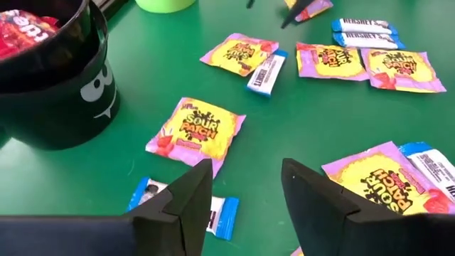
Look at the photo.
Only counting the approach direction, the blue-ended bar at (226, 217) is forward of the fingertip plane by 0.058 m.
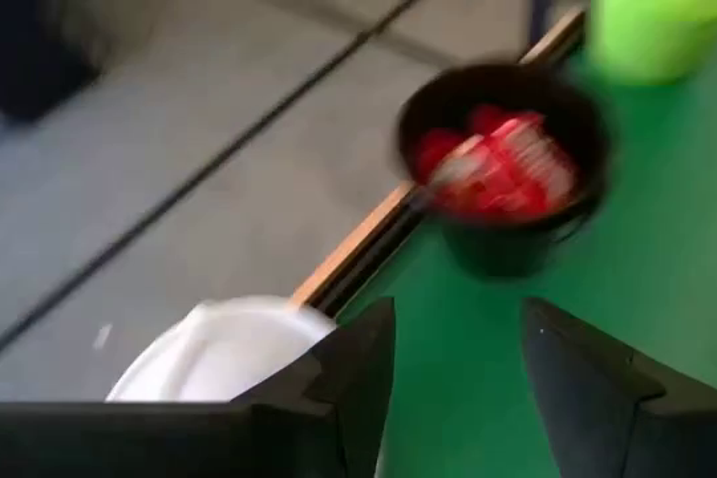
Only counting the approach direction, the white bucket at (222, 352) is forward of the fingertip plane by 0.127 m.
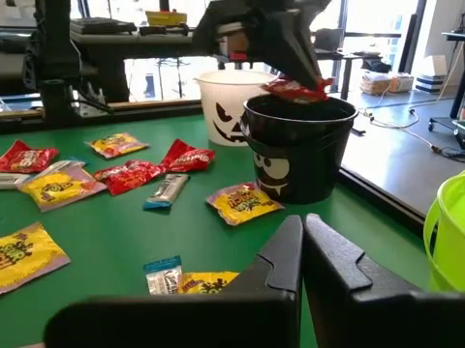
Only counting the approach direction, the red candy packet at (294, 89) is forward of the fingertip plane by 0.261 m.
